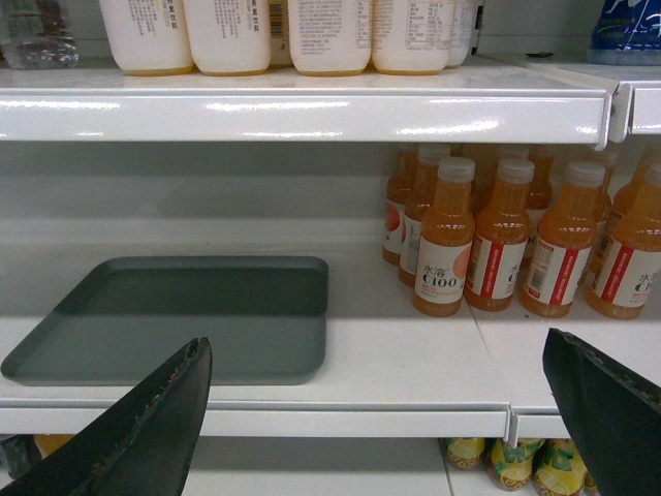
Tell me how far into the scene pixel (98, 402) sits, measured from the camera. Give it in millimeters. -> Depth: 415 mm.
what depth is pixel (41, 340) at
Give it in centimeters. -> Roughly 48.3 cm from the viewpoint.
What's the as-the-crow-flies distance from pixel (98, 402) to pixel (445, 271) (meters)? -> About 0.404 m.
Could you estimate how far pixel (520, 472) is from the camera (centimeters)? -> Approximately 60.3 cm.
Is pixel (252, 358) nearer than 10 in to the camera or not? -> nope
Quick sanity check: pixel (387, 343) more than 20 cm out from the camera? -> yep
